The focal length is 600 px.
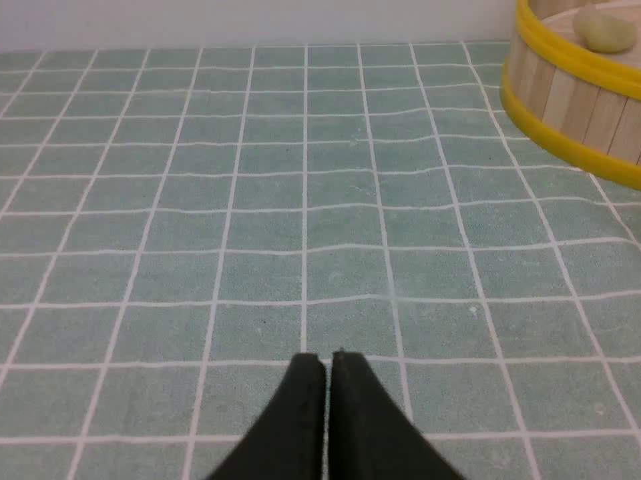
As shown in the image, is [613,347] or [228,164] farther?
[228,164]

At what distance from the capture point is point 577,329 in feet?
0.988

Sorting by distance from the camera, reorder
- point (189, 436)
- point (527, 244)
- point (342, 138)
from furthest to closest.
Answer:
point (342, 138) > point (527, 244) > point (189, 436)

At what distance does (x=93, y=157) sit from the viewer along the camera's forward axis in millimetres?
422

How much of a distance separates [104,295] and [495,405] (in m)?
0.205

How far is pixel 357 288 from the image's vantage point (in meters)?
0.323

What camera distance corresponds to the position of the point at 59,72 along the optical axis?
0.521m

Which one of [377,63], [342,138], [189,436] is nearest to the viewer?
[189,436]

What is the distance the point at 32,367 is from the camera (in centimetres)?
28.5

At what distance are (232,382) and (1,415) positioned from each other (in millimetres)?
102

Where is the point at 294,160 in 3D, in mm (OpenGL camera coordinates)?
(-18, 55, -417)

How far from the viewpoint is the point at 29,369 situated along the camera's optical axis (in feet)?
0.934

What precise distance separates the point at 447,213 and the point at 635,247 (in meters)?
0.106

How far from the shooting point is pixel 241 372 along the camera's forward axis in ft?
0.929

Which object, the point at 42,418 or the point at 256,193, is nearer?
the point at 42,418

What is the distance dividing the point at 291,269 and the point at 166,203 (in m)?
0.103

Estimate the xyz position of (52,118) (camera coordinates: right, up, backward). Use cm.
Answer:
(-20.5, 9.3, -46.4)

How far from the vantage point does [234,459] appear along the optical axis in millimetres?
78

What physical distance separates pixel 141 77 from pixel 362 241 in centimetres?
27.8

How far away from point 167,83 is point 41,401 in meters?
0.310

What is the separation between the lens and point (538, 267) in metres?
0.334

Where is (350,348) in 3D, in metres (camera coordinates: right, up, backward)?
(0.014, -0.053, -0.292)

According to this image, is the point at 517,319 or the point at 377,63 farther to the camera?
the point at 377,63
